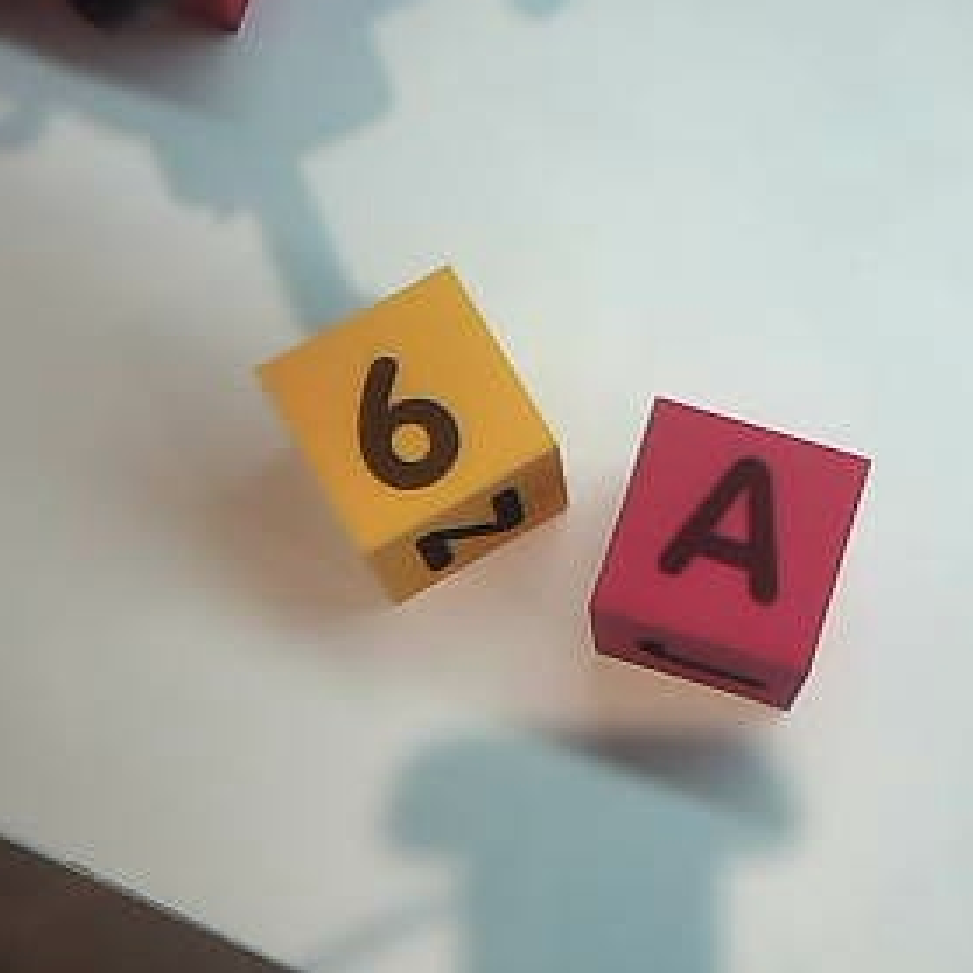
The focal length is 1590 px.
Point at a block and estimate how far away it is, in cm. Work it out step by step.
Pixel: (736, 519)
Endpoints: (688, 676), (763, 428)
Size in the image = √((763 − 688)² + (676 − 428)²) = 259 px
True size ≈ 6.0 cm
Distance from the camera = focal length × true size ÷ size in the image = 1590 × 6.0 ÷ 259 = 36.8 cm
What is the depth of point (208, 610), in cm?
39.3
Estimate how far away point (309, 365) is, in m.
0.35
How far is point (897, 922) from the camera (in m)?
0.38
